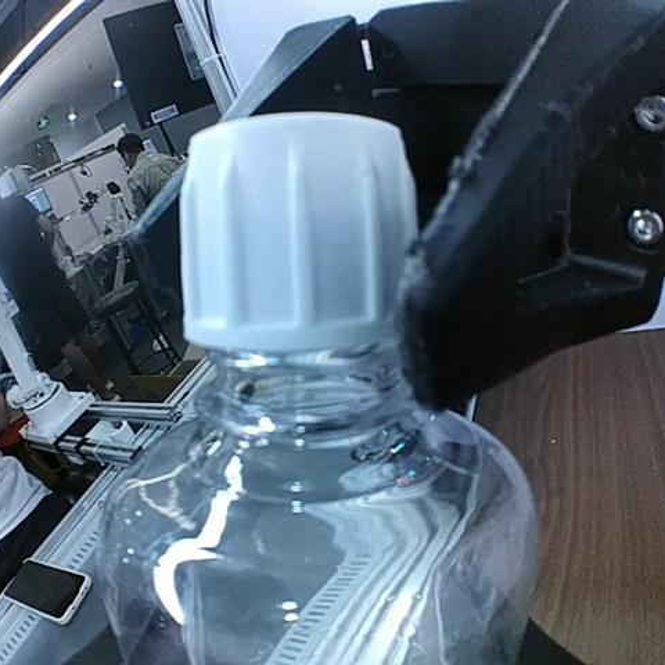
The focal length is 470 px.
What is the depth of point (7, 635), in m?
0.450
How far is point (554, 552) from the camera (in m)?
0.356
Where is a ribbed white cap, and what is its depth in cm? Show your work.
Pixel: (294, 230)
Endpoints: (299, 114), (299, 352)
Size in the image = 352 - 114 = 238 px
True size: about 3.2 cm
Distance from the camera = focal length * true size / size in the image = 470 * 3.2 / 238 = 6.3 cm
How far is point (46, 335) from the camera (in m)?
2.491
